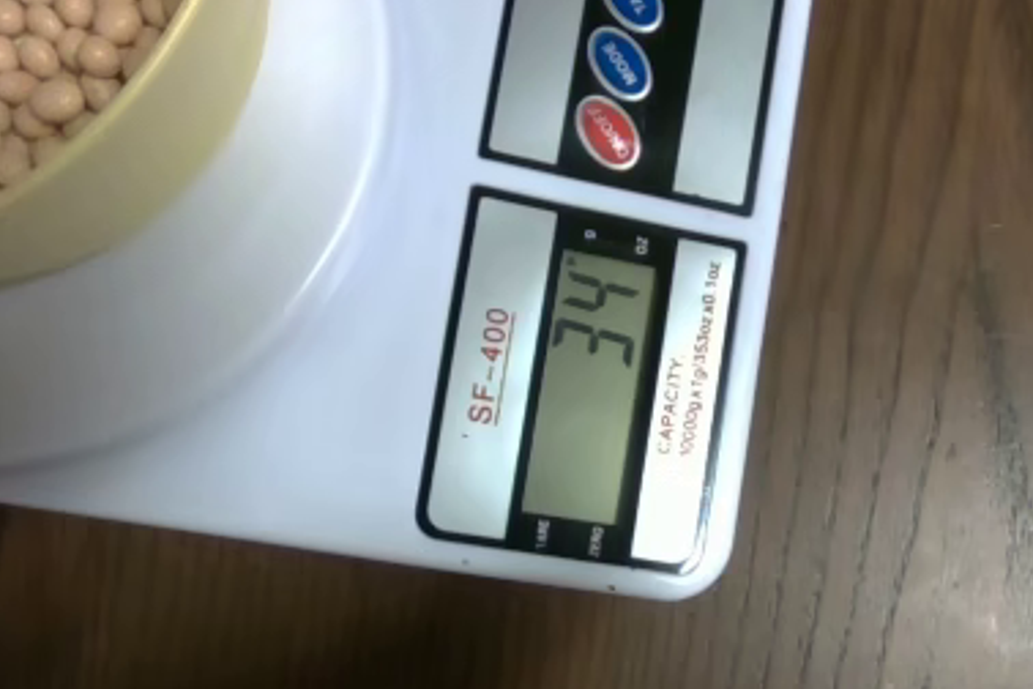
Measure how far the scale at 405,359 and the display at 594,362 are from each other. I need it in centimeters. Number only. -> 3.6
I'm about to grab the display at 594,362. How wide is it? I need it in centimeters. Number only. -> 1.9
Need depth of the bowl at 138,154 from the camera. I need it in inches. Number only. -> 4.7
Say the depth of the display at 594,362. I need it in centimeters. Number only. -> 17.5
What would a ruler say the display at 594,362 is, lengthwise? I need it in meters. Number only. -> 0.051
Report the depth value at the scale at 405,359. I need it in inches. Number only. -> 6.6
